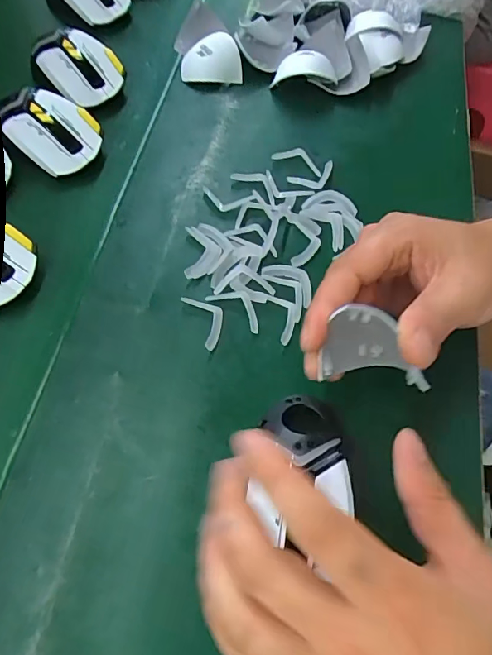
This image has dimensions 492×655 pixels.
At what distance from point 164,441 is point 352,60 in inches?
15.98

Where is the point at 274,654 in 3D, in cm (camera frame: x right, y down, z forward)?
(1.1, 13.1, 18.7)

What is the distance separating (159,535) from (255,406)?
10.0 cm

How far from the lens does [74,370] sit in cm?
32.9

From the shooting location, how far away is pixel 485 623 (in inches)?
7.25

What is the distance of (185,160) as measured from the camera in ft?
1.357

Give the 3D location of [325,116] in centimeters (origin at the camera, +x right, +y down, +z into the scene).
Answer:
(7.8, -20.5, 45.3)

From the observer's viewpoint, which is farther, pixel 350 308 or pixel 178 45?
pixel 178 45

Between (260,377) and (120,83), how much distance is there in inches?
12.29

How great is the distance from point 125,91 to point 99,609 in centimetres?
43.8

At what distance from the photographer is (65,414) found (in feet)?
1.021

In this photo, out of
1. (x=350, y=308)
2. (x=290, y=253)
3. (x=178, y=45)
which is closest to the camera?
(x=350, y=308)

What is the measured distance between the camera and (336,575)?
17.9cm

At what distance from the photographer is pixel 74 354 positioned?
1.100 feet

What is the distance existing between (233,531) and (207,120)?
1.199ft

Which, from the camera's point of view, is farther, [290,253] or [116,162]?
[116,162]

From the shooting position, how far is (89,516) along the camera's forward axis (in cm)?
28.3

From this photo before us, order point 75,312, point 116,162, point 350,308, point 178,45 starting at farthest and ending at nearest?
point 178,45
point 116,162
point 75,312
point 350,308

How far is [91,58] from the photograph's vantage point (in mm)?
434

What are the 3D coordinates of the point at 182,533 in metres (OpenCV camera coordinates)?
(-0.038, 0.124, 0.282)

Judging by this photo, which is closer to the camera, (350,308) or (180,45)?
(350,308)

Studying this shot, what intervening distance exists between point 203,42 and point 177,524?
42.6cm

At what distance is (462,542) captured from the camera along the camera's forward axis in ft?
0.676
